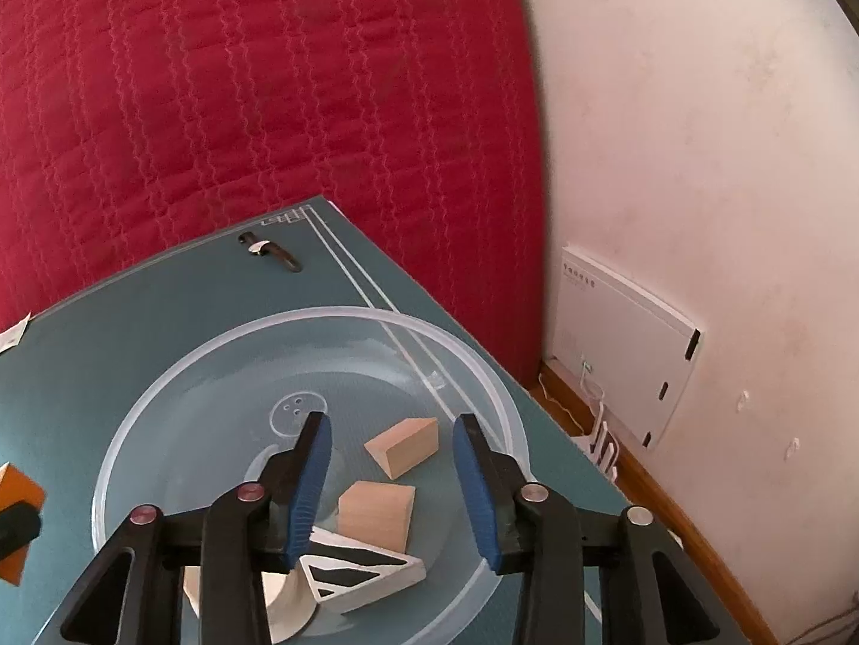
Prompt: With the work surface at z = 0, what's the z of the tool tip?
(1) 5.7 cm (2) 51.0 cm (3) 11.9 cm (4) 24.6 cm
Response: (1)

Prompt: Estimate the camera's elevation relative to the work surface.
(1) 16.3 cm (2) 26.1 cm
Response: (1)

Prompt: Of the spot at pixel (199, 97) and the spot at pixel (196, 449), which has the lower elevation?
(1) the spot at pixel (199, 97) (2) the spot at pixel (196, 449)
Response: (2)

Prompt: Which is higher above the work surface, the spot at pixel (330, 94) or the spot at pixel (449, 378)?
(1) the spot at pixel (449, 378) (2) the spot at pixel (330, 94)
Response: (2)

